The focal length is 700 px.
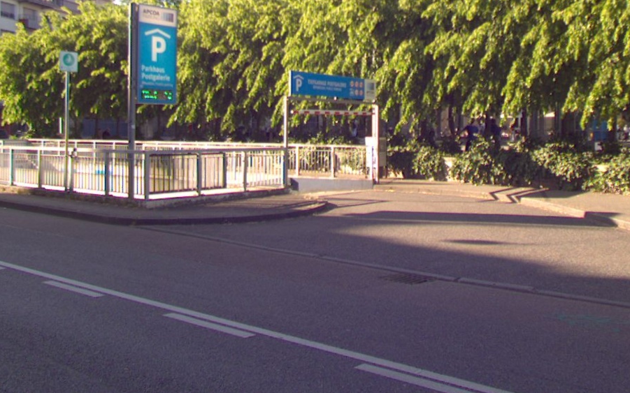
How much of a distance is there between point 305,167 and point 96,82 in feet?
44.5

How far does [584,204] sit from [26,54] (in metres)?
29.4

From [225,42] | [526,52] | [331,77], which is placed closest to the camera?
[526,52]

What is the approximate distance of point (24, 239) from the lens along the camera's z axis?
10.4 metres

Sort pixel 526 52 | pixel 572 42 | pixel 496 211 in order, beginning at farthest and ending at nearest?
pixel 526 52
pixel 572 42
pixel 496 211

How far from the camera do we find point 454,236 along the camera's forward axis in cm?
1080

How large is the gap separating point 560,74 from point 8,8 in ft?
226

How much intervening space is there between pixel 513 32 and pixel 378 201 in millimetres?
5223

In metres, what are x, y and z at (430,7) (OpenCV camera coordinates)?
(3.06, -4.87, 18.07)

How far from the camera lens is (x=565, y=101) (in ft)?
52.7

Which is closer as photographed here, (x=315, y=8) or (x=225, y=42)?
(x=315, y=8)

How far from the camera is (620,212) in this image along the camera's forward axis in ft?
40.7

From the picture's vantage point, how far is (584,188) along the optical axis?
1601 cm

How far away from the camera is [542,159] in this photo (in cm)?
1695

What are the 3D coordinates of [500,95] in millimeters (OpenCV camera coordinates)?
(4619, -2430, 17167)

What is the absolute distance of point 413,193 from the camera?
1851 centimetres

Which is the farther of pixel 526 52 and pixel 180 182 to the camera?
pixel 526 52

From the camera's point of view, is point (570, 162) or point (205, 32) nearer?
point (570, 162)

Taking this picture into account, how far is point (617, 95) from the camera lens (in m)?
14.9

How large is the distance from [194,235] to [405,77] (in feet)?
31.3

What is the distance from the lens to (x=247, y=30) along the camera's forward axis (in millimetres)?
27014

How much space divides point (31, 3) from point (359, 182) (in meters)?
66.1

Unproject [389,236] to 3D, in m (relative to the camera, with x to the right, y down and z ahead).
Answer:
(1.16, 0.58, 10.93)
